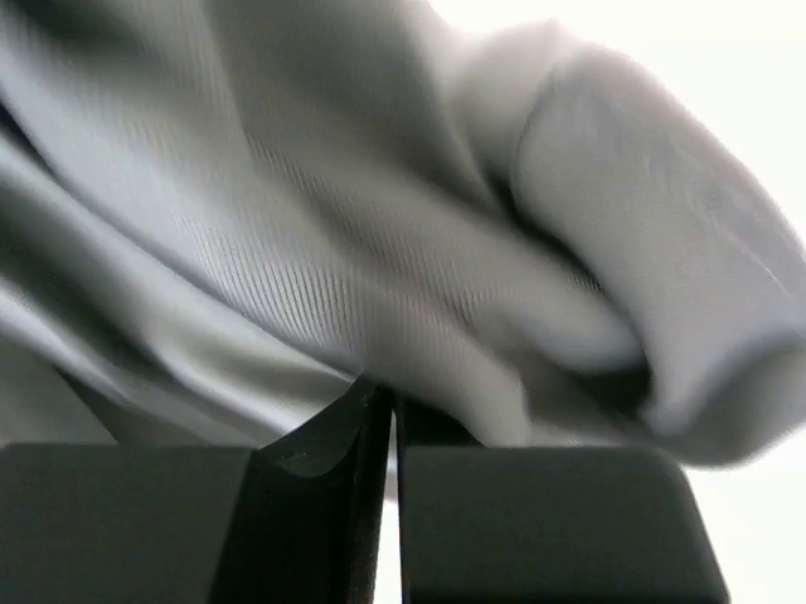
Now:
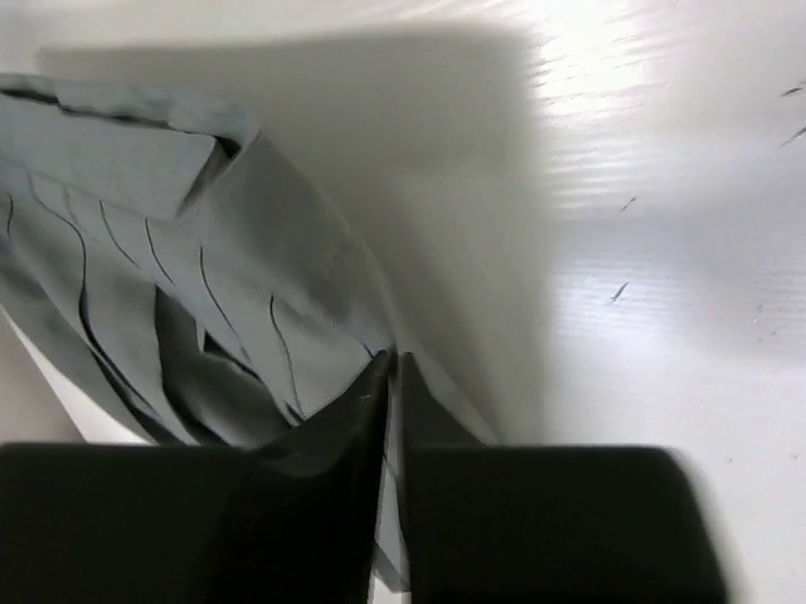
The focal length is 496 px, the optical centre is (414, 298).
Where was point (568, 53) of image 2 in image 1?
out of view
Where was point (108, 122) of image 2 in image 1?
out of view
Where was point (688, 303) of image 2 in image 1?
out of view
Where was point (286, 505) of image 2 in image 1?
on the gripper
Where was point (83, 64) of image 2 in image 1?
out of view
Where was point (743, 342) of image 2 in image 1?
out of view
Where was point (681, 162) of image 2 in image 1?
out of view
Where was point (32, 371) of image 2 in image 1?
out of view
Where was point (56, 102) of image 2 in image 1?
out of view
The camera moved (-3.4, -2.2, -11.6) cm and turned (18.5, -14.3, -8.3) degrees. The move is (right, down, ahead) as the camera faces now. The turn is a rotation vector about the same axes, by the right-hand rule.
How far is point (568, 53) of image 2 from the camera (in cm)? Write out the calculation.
Same point in image 1: out of view, so can't triangulate
Depth ≈ 16.4 cm
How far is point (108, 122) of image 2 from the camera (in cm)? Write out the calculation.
Same point in image 1: out of view, so can't triangulate
Depth ≈ 25.9 cm
